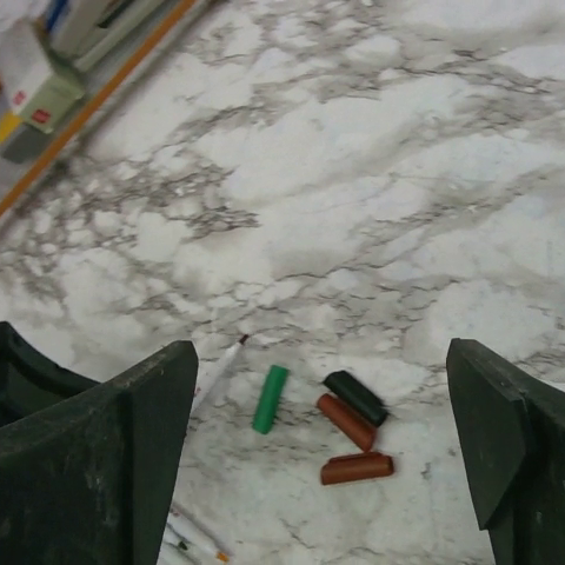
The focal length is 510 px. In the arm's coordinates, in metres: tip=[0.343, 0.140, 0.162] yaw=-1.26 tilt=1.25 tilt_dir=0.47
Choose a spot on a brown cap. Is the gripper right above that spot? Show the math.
Brown cap: pixel (361, 432)
Going straight down, the gripper lands at: (455, 400)
Offset right in the picture ~ -0.052 m
Offset up in the picture ~ -0.015 m
Picture right, in the arm's axes = (cos(yaw), sin(yaw)) = (cos(-1.26), sin(-1.26)) = (0.306, -0.952)
Picture up, in the arm's axes = (-sin(yaw), cos(yaw)) = (0.952, 0.306)
Move = offset right * picture right + offset up * picture up = -0.052 * (0.306, -0.952) + (-0.015) * (0.952, 0.306) = (-0.030, 0.045) m
Target = tip + move = (0.343, 0.140) + (-0.030, 0.045) = (0.313, 0.185) m
Length of the move = sqrt((-0.030)**2 + 0.045**2) = 0.054 m
Lined up (within 0.02 m)? 0.054 >= 0.02, so no
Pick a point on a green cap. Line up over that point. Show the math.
Green cap: pixel (264, 417)
Going straight down, the gripper lands at: (455, 400)
Offset right in the picture ~ -0.118 m
Offset up in the picture ~ -0.004 m
Picture right, in the arm's axes = (cos(yaw), sin(yaw)) = (cos(-1.26), sin(-1.26)) = (0.306, -0.952)
Picture up, in the arm's axes = (-sin(yaw), cos(yaw)) = (0.952, 0.306)
Move = offset right * picture right + offset up * picture up = -0.118 * (0.306, -0.952) + (-0.004) * (0.952, 0.306) = (-0.040, 0.111) m
Target = tip + move = (0.343, 0.140) + (-0.040, 0.111) = (0.303, 0.251) m
Length of the move = sqrt((-0.040)**2 + 0.111**2) = 0.118 m
Already lined up (within 0.02 m)? 0.118 >= 0.02, so no
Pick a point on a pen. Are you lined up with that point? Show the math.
Pen: pixel (219, 371)
Going straight down, the gripper lands at: (455, 400)
Offset right in the picture ~ -0.161 m
Offset up in the picture ~ 0.030 m
Picture right, in the arm's axes = (cos(yaw), sin(yaw)) = (cos(-1.26), sin(-1.26)) = (0.306, -0.952)
Picture up, in the arm's axes = (-sin(yaw), cos(yaw)) = (0.952, 0.306)
Move = offset right * picture right + offset up * picture up = -0.161 * (0.306, -0.952) + 0.030 * (0.952, 0.306) = (-0.021, 0.162) m
Target = tip + move = (0.343, 0.140) + (-0.021, 0.162) = (0.322, 0.302) m
Length of the move = sqrt((-0.021)**2 + 0.162**2) = 0.163 m
Lined up (within 0.02 m)? 0.163 >= 0.02, so no
